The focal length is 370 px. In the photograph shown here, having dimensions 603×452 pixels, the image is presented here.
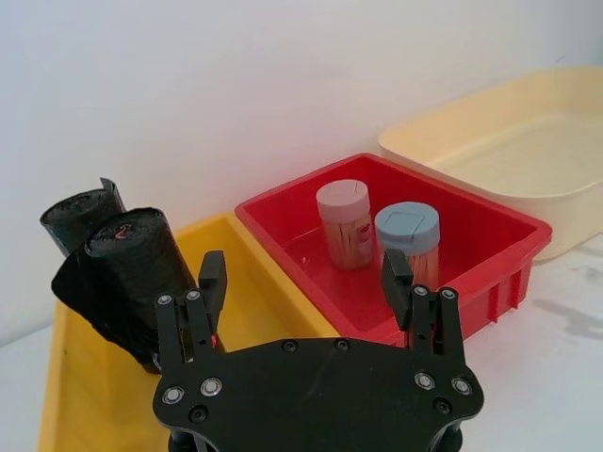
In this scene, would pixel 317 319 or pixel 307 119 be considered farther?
pixel 307 119

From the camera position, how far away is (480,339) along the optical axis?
0.970ft

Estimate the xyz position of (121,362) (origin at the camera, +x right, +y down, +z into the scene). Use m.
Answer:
(-0.168, 0.126, 0.344)

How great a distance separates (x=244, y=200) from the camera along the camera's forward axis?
18.19 inches

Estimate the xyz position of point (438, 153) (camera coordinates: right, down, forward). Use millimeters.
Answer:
(208, -113, 557)

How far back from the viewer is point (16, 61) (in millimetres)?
309

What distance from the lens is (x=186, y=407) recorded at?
0.322ft

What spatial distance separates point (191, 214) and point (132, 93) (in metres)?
0.143

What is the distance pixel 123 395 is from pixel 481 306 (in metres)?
0.304

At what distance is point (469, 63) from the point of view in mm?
557

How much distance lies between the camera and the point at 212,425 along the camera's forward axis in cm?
9.4

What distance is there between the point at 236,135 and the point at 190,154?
57mm

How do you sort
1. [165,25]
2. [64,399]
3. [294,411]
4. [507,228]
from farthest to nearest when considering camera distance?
1. [165,25]
2. [507,228]
3. [64,399]
4. [294,411]

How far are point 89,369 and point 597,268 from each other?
0.459m

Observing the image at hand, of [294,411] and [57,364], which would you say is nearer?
[294,411]

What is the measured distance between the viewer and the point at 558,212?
328 mm

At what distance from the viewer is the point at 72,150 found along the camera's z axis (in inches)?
13.92
